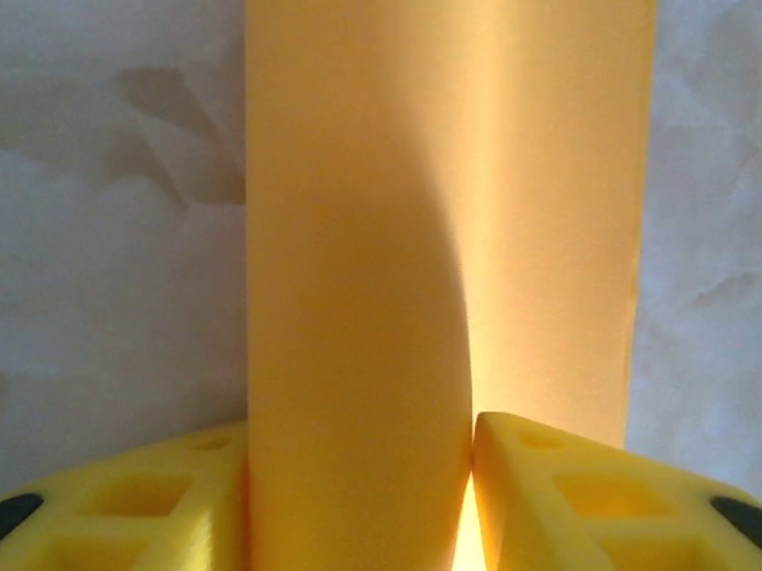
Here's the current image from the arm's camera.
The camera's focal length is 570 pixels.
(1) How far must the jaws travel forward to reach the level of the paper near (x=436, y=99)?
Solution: 1.6 cm
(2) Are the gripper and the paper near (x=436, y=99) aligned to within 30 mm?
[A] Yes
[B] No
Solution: B
